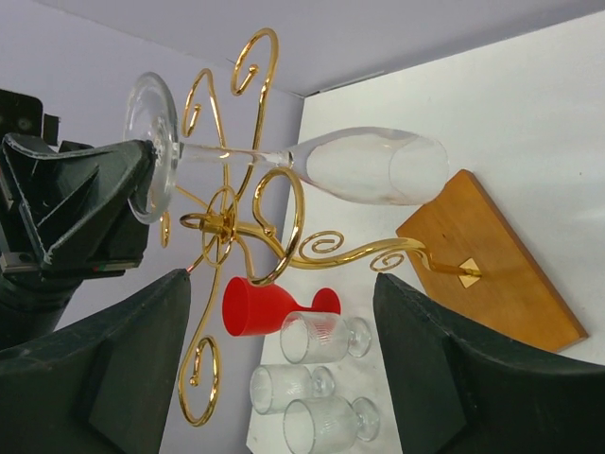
Question: So how far away from us is the spot at pixel (x=495, y=152) in this picture?
Answer: 18.5 inches

Question: 8.8 inches — is the spot at pixel (x=502, y=323) closer than that to the camera? Write 1 for yes and 0 for no.
Answer: 0

Question: What is the distance between the camera and the spot at pixel (x=568, y=111)?
Answer: 16.3 inches

Question: Which one's further back, the spot at pixel (x=369, y=270) or the spot at pixel (x=362, y=250)?
Answer: the spot at pixel (x=369, y=270)

Question: Please report the distance between the lens and the spot at pixel (x=95, y=29).
Answer: 24.0 inches

Question: What's the distance between the spot at pixel (x=369, y=270) and the spot at pixel (x=502, y=323)?
Answer: 8.7 inches

Question: Please verify whether the lens is less than 18 inches from the spot at pixel (x=235, y=381). Write 1 for yes and 0 for no.
Answer: 0

